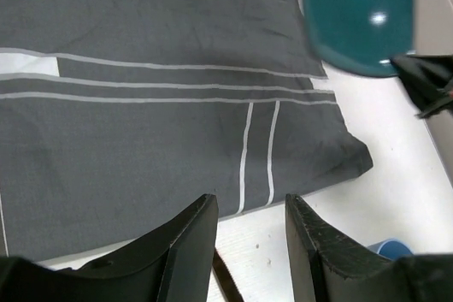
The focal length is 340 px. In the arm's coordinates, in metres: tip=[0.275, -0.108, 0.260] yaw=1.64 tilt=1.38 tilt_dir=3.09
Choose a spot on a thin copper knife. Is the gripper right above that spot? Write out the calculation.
Thin copper knife: at (230, 291)
Where the gripper would land: (129, 270)
Gap right in the image: about 0.119 m
Gap up in the image: about -0.013 m
Image right, in the arm's axes = (cos(yaw), sin(yaw)) = (cos(1.64), sin(1.64)) = (-0.069, 0.998)
Image up, in the arm's axes = (-sin(yaw), cos(yaw)) = (-0.998, -0.069)
Move = gap right * image right + gap up * image up = 0.119 * (-0.069, 0.998) + (-0.013) * (-0.998, -0.069) = (0.005, 0.120) m
New position = tip + move = (0.275, -0.108) + (0.005, 0.120) = (0.280, 0.012) m
Length of the move = sqrt(0.005^2 + 0.120^2) = 0.120 m
Lined up (within 0.02 m)? 0.120 >= 0.02, so no
